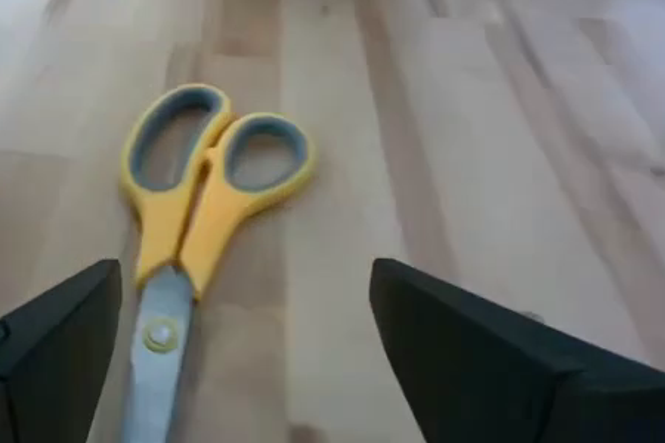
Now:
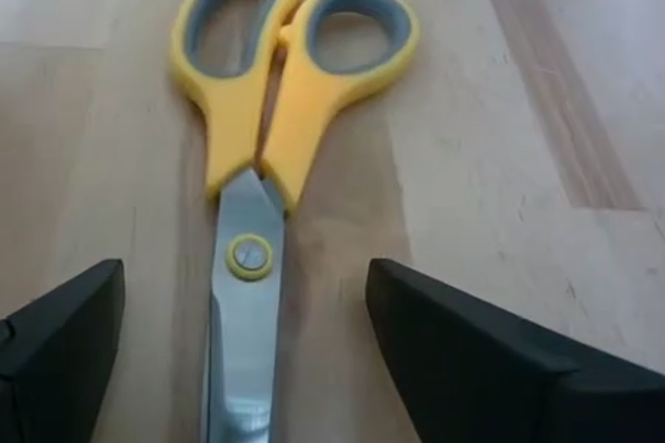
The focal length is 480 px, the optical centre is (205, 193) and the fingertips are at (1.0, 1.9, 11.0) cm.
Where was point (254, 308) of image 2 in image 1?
[160, 374]
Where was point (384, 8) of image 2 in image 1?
[291, 135]
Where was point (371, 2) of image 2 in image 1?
[281, 130]
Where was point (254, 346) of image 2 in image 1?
[157, 403]
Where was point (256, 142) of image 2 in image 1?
[176, 244]
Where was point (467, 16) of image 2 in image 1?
[359, 142]
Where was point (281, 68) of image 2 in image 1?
[204, 182]
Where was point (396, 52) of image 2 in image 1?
[293, 174]
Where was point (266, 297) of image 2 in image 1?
[169, 366]
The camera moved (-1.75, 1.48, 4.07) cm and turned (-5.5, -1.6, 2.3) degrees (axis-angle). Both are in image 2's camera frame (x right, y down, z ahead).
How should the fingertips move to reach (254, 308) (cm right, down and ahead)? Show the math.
In image 1: (160, 374)
Lens distortion: small
Without the rotation = (160, 374) rotated by (5.5, 1.6, -2.3) degrees = (181, 324)
Parallax in x = 181 - 254 = -73 px
Pixels from centre = 181 - 205 = -24 px
Depth = (focal length * move right - pixels from centre * move ahead) / parallax = (480 * (-1.75) - (-24) * 4.07) / (-73) = (-840 - (-97.68)) / (-73) = -742.32 / (-73) = 10.2 cm
Right of the camera = (x - centre x) * depth / focal length = (254 - 205) * 10.2 / 480 = 1.0 cm
Down from the camera = (y - centre y) * depth / focal length = (308 - 193) * 10.2 / 480 = 2.4 cm
Offset = (right, down, depth) - fingertips = (1.0, 2.4, 10.2) - (1.0, 1.9, 11.0) = (0.0, 0.5, -0.8) cm
Between the fingers? yes
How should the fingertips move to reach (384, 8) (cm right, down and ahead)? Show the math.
In image 1: (291, 135)
Lens distortion: small
Without the rotation = (291, 135) rotated by (5.5, 1.6, -2.3) degrees = (303, 83)
Parallax in x = 303 - 384 = -81 px
Pixels from centre = 303 - 205 = 98 px
Depth = (focal length * move right - pixels from centre * move ahead) / parallax = (480 * (-1.75) - 98 * 4.07) / (-81) = (-840 - 398.86) / (-81) = -1238.86 / (-81) = 15.3 cm
Right of the camera = (x - centre x) * depth / focal length = (384 - 205) * 15.3 / 480 = 5.7 cm
Down from the camera = (y - centre y) * depth / focal length = (8 - 193) * 15.3 / 480 = -5.9 cm
Offset = (right, down, depth) - fingertips = (5.7, -5.9, 15.3) - (1.0, 1.9, 11.0) = (4.7, -7.8, 4.3) cm
Between the fingers? no
